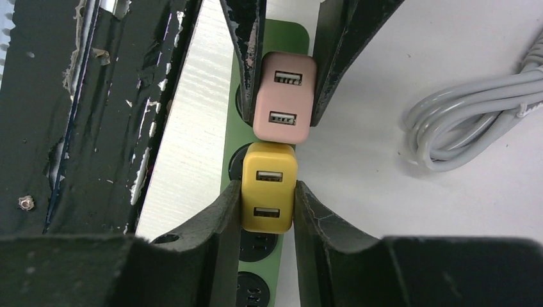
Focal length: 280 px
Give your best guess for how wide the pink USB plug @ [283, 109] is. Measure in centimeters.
2.5 cm.

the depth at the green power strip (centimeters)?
16.3 cm.

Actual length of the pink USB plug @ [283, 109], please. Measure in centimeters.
3.9 cm.

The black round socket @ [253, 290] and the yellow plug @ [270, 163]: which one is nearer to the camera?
The yellow plug.

